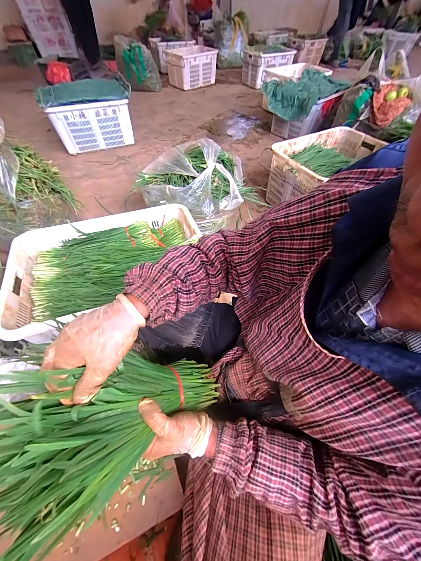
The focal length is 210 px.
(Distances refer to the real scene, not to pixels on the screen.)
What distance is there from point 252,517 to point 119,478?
0.233m

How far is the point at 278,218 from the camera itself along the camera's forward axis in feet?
0.924

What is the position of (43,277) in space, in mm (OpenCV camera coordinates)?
(-564, -11, 697)

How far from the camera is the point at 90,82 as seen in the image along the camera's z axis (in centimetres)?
138.1

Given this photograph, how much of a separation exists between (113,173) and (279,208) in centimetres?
157.8

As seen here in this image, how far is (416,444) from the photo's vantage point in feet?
0.574

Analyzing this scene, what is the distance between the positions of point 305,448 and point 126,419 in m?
0.251

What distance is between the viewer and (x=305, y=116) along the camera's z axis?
5.067 ft

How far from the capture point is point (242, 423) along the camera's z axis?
1.059ft

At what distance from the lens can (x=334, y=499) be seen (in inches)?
9.54

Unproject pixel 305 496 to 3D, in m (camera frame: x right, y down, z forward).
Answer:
(0.118, 0.266, 0.255)

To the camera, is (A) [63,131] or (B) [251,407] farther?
(A) [63,131]

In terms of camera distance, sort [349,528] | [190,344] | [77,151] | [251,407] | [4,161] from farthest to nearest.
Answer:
[77,151], [4,161], [190,344], [251,407], [349,528]

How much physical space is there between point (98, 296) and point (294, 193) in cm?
105.2

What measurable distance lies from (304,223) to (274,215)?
45 millimetres

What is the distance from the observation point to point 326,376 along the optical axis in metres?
0.244

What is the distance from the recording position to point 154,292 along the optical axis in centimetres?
26.8

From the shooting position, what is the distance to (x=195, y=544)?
294mm

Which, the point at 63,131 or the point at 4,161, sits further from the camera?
the point at 63,131

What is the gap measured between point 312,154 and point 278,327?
122.4 cm

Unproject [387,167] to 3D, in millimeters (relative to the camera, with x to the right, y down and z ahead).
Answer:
(180, -115, 211)

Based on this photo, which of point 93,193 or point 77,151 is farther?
point 77,151

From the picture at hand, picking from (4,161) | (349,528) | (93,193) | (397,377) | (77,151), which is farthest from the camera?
(77,151)
